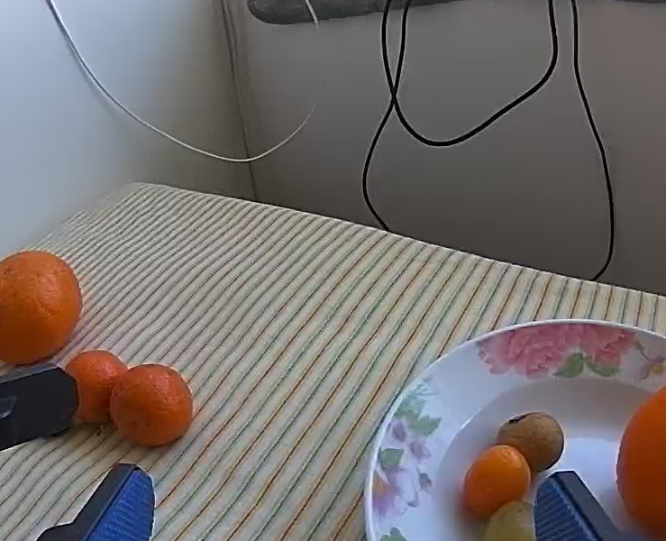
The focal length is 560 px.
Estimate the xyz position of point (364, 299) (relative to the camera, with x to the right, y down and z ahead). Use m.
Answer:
(0.018, 0.016, 0.312)

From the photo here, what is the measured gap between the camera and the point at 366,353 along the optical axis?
276 millimetres

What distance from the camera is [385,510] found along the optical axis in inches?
6.66

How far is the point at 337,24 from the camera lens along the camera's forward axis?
500 millimetres

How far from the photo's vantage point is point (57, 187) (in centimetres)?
44.7

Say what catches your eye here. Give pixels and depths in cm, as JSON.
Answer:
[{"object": "flowered plate", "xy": [400, 461], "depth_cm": 18.8}, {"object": "kumquat", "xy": [497, 479], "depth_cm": 17.7}, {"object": "brown fruit", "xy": [533, 440], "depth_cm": 19.0}]

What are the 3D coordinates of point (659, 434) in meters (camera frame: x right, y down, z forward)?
(0.108, 0.051, 0.154)

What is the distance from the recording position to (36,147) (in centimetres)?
42.0

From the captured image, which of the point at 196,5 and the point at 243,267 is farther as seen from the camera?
the point at 196,5

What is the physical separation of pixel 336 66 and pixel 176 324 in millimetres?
327

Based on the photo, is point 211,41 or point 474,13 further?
point 211,41

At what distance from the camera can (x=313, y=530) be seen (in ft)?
0.646

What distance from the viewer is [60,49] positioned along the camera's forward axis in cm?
41.3

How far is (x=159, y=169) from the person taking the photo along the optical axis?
54.8 cm

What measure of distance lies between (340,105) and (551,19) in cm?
23.2

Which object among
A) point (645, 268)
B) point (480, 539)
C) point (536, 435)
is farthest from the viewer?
point (645, 268)

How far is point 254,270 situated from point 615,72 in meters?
0.327

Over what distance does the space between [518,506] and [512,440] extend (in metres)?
0.033
